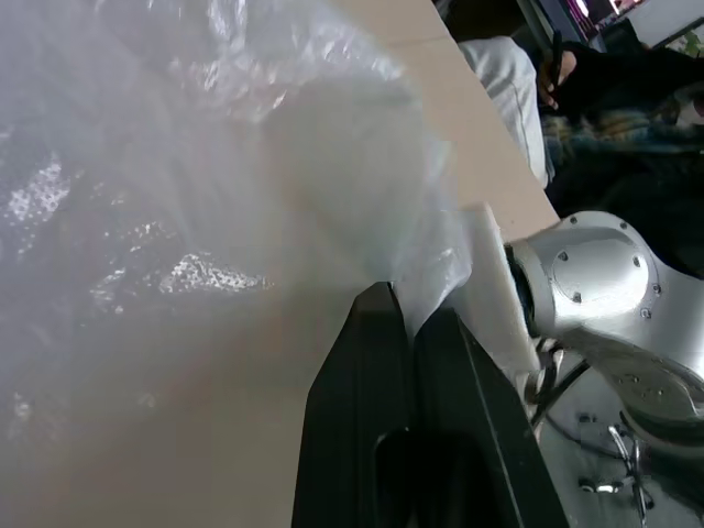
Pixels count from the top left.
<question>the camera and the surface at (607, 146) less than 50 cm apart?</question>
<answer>No.</answer>
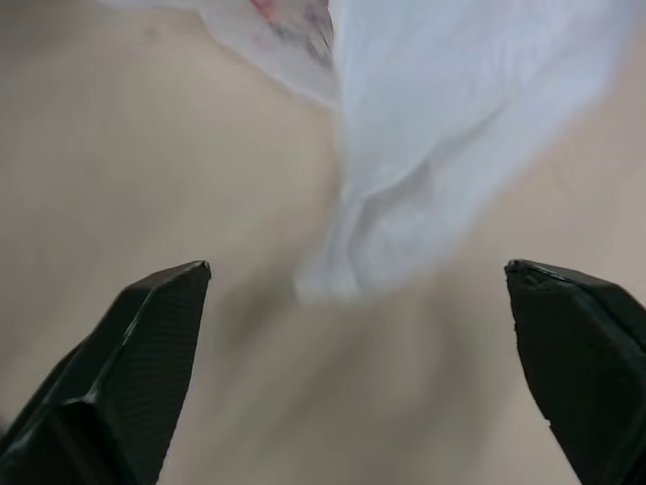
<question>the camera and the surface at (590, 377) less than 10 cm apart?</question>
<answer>Yes.</answer>
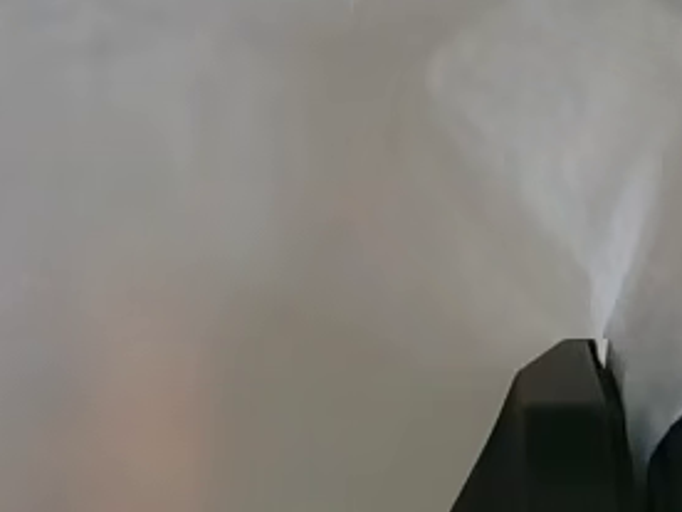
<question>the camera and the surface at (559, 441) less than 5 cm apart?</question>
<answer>No.</answer>
